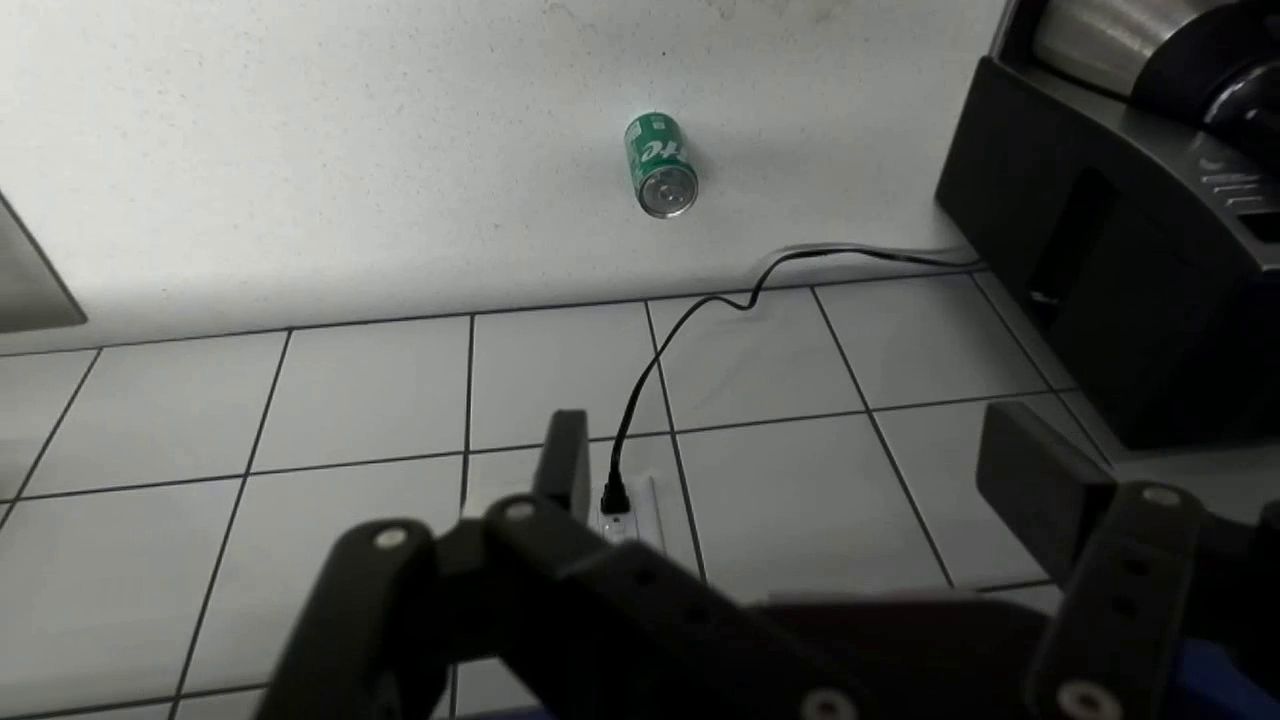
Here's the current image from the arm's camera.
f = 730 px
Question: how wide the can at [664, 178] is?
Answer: 54 mm

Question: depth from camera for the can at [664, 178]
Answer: 636 mm

